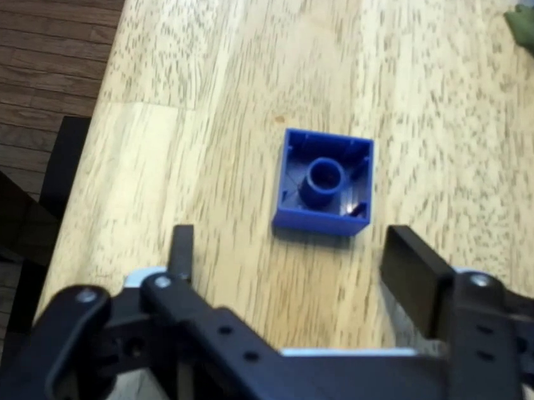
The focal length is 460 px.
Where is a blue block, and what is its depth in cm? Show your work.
Pixel: (325, 181)
Edge pixels: (319, 232), (333, 134)
Size in the image = sqrt((333 - 319)^2 + (232 - 134)^2) = 99 px
True size ≈ 3.5 cm
Depth = focal length * true size / size in the image = 460 * 3.5 / 99 = 16.3 cm
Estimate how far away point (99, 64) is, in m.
1.275
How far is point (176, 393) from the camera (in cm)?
10.8
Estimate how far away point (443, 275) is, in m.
0.127
